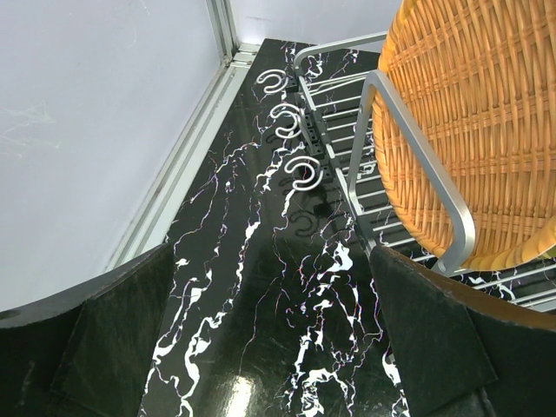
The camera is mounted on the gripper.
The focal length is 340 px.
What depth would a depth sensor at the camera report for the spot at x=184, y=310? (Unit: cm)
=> 41.0
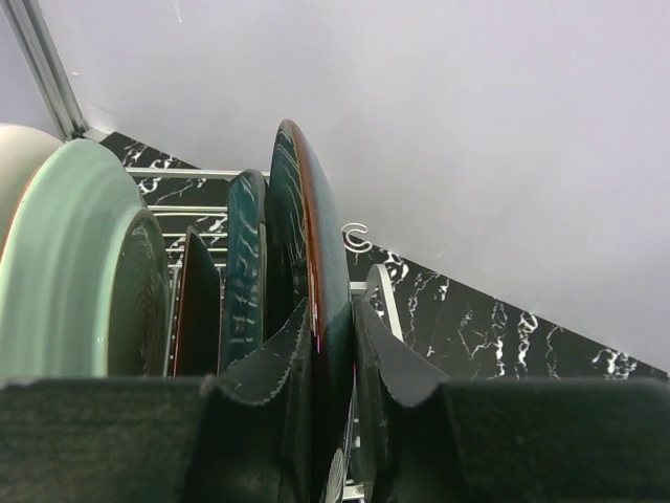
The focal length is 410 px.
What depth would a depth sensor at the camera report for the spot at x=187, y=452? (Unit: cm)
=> 3.2
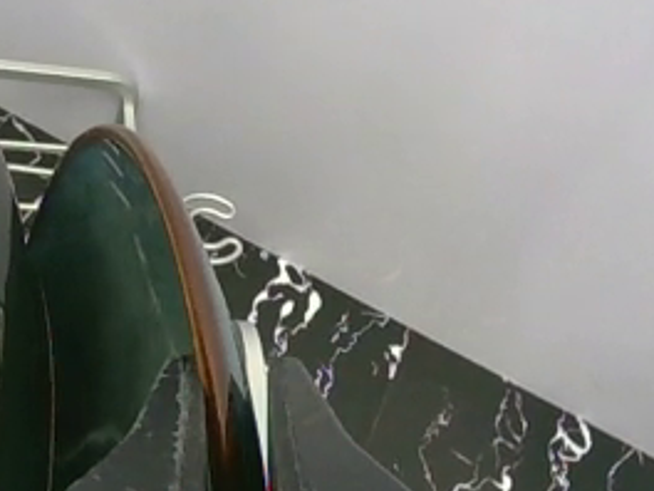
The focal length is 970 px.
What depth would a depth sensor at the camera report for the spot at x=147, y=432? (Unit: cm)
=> 10.8
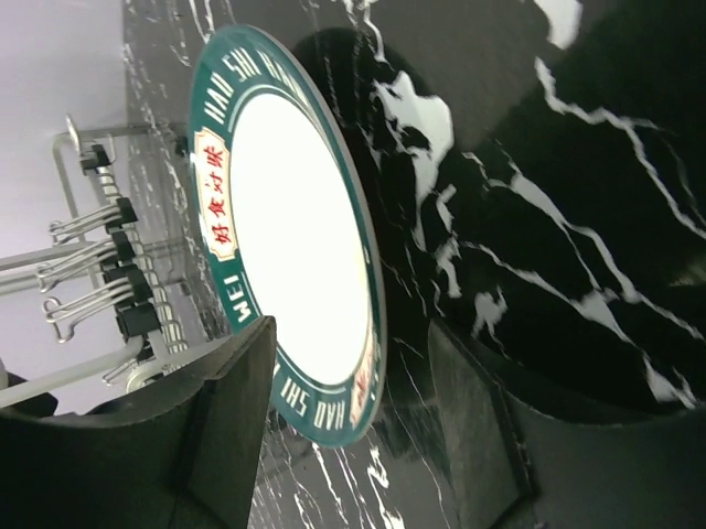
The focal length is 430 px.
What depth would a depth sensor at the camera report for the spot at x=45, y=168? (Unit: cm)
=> 60.3
